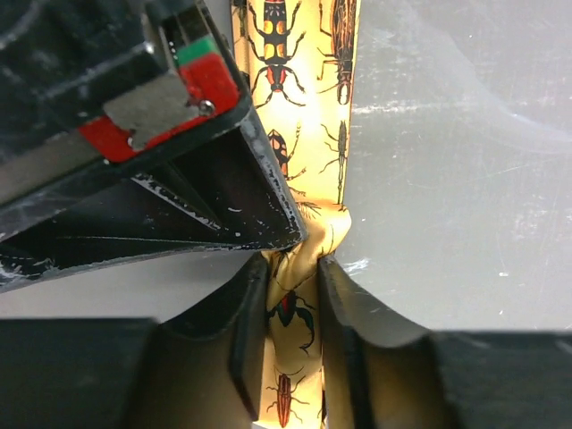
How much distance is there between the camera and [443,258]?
0.15m

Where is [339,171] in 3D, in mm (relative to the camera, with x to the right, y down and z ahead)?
(18, -16, 129)

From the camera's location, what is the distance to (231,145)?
3.18 inches

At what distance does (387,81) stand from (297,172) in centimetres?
4.7

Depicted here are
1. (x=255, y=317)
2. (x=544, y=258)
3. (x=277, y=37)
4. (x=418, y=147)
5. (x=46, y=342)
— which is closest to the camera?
(x=46, y=342)

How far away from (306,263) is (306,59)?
0.07m

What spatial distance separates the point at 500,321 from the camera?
6.65 inches

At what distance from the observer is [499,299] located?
16.4 cm

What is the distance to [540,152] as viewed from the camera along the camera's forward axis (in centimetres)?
13.9

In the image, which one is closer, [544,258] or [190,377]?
[190,377]

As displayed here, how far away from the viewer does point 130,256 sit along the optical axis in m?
0.09

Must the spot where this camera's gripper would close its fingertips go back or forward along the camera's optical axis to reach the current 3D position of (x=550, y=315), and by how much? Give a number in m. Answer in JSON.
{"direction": "forward", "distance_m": 0.019}

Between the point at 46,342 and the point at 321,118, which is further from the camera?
the point at 321,118

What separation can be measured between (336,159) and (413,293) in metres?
0.08

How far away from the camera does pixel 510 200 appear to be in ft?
0.48

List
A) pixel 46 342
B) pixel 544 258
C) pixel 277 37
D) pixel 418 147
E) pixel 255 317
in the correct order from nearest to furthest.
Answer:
1. pixel 46 342
2. pixel 255 317
3. pixel 277 37
4. pixel 418 147
5. pixel 544 258

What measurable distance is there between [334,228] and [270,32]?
6.9cm

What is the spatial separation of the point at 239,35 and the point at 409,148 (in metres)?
0.07

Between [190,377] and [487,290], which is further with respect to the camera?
[487,290]

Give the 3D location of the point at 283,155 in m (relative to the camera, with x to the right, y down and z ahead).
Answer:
(-0.002, -0.022, 0.126)

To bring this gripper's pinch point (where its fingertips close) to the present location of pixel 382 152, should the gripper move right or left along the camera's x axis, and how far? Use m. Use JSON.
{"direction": "right", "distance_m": 0.035}

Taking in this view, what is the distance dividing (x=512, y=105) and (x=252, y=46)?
10.0 cm

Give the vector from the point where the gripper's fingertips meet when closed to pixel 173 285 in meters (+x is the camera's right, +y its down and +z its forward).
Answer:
(-0.053, 0.012, 0.007)

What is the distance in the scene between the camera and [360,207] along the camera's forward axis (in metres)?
0.14

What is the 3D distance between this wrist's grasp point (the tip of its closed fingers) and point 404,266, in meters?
0.05

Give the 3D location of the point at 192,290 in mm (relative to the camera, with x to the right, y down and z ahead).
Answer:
(-44, 34, 157)

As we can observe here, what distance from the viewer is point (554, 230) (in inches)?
5.98
